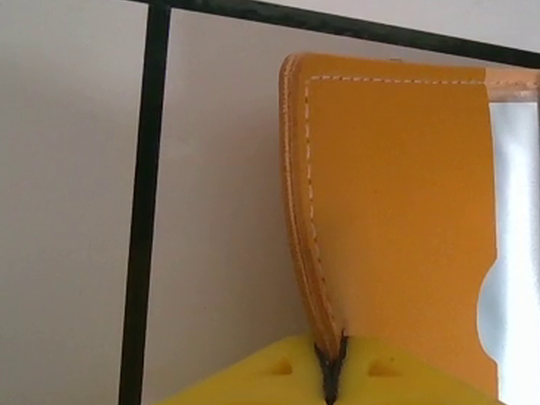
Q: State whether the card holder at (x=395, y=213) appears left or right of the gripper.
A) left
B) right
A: B
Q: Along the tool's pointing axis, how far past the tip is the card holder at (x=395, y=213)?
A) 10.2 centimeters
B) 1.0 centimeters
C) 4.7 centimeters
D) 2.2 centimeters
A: D
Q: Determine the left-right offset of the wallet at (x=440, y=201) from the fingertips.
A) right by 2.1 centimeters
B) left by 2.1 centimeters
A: A
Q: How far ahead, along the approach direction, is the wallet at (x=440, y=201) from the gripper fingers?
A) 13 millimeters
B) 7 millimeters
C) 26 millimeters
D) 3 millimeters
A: C
